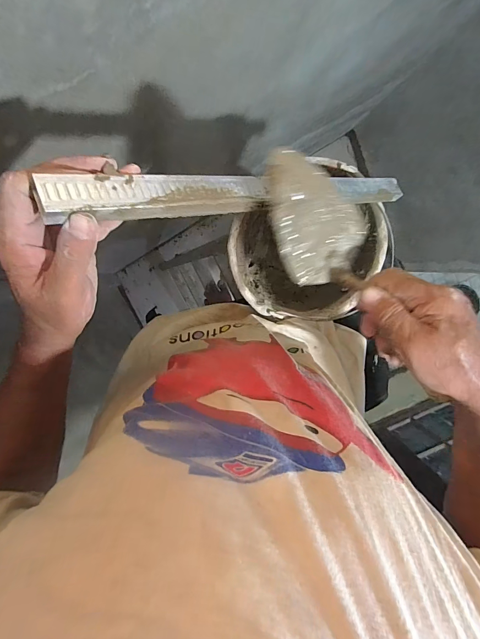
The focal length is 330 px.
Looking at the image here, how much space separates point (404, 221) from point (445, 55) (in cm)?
86.7

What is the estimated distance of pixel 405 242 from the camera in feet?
6.905

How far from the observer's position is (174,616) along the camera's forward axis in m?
0.147

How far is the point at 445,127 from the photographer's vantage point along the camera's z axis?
5.103ft

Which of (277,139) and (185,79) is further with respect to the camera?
(277,139)

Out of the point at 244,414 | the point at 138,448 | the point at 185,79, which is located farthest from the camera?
the point at 185,79

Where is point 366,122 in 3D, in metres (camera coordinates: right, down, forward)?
(0.753, -1.172, 1.966)

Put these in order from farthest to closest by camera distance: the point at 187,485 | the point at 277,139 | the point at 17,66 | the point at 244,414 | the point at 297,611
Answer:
the point at 277,139 > the point at 17,66 > the point at 244,414 > the point at 187,485 > the point at 297,611

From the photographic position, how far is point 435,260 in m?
1.978

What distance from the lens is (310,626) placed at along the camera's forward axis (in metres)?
0.150

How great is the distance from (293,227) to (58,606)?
30.6cm

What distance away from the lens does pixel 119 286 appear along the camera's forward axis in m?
2.318

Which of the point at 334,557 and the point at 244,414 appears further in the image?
the point at 244,414

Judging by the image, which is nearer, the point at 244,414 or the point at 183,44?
the point at 244,414

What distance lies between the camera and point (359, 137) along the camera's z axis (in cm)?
207.7

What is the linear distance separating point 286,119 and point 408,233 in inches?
51.69

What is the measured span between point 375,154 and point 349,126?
0.261m

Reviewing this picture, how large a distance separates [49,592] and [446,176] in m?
2.083

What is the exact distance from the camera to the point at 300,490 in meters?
0.209

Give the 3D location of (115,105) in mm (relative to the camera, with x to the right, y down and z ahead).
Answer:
(-198, -341, 527)

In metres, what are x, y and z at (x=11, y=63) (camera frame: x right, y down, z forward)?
(-0.243, -0.272, 0.352)

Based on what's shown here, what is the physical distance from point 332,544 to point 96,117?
63.6 centimetres

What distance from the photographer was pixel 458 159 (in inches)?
62.38
